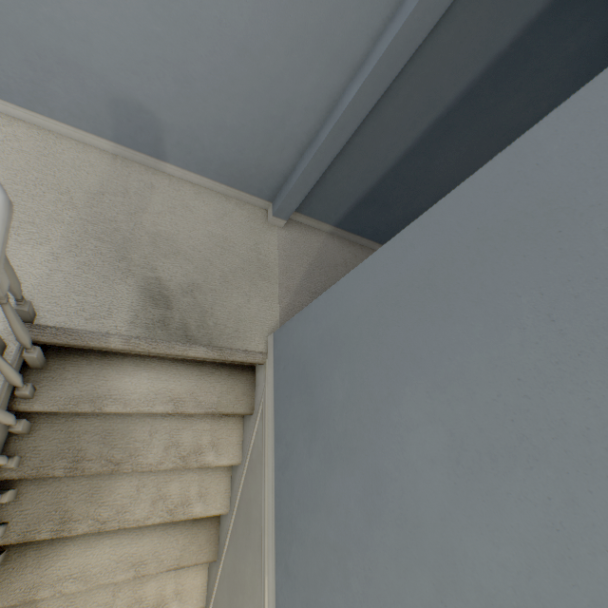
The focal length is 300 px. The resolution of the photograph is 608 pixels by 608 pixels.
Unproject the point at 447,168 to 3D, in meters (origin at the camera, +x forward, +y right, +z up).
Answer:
(2.05, 0.97, 0.91)

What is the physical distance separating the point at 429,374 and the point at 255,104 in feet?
5.26

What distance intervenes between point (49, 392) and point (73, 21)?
160cm

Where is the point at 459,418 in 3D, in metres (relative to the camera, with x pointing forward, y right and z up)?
(0.74, 0.38, -0.28)

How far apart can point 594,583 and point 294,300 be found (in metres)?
1.73

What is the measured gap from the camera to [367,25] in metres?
1.35

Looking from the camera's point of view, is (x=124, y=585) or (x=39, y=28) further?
(x=124, y=585)

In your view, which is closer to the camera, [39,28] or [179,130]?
[39,28]

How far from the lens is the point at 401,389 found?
902 millimetres

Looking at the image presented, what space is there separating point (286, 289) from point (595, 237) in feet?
5.39

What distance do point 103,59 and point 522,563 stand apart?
2.27 metres

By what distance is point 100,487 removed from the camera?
5.15 ft

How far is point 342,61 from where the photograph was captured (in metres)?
1.46

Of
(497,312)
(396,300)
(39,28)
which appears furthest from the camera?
(39,28)

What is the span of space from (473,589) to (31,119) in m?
2.60

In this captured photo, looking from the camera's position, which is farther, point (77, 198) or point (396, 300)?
point (77, 198)

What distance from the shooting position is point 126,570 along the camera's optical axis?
5.32 ft

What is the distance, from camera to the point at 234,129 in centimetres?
174

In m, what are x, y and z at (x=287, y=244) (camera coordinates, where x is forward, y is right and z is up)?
(2.26, -0.12, 0.44)

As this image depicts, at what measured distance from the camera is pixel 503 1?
51.2 inches

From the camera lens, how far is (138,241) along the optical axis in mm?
1674

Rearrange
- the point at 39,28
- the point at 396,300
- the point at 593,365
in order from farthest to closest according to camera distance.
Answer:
the point at 39,28
the point at 396,300
the point at 593,365

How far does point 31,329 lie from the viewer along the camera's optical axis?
1267mm
